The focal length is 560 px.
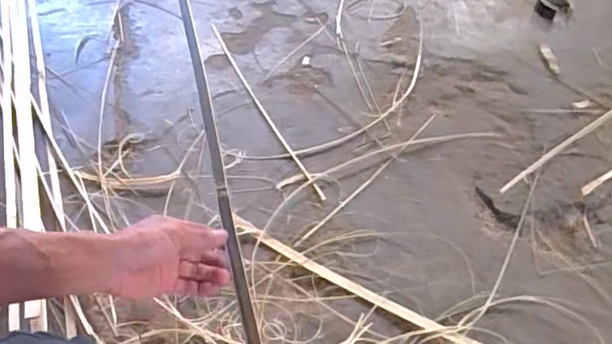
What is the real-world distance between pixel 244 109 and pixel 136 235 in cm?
48.0

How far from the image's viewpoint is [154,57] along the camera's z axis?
95.6 cm

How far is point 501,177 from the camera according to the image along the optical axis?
0.837 meters

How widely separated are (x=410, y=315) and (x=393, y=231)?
12.3 cm

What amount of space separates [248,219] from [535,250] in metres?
0.374

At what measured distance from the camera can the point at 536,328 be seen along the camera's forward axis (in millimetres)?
691

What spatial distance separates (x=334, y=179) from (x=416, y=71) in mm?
288

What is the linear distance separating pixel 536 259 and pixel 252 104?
0.459 meters

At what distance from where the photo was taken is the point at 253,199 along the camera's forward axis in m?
0.767

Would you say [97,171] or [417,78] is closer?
[97,171]

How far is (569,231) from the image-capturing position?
804mm

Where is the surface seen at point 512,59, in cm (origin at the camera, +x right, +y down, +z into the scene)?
(34.6, -19.1, 102.5)

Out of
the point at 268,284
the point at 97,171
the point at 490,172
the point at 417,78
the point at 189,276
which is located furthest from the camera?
the point at 417,78

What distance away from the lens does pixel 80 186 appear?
731 mm

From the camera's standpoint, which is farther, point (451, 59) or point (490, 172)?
point (451, 59)

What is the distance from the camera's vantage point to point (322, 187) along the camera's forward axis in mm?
795

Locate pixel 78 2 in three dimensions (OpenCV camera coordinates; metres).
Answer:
(-0.430, -0.320, 1.012)

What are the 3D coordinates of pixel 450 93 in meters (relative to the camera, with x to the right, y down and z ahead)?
(0.230, -0.127, 0.963)

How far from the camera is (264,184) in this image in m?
0.792

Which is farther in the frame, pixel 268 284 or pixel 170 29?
pixel 170 29

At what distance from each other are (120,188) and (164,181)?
0.062 m

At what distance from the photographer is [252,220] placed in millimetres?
737

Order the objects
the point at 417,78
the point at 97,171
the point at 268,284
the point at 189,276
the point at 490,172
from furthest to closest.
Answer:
the point at 417,78, the point at 490,172, the point at 97,171, the point at 268,284, the point at 189,276
